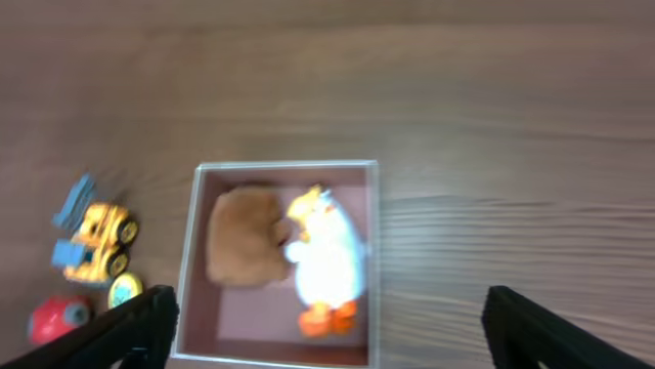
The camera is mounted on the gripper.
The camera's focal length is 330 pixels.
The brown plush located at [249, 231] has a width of nine centimetres.
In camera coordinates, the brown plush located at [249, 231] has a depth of thirty-four centimetres.
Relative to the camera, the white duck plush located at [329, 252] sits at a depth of thirty-three centimetres.
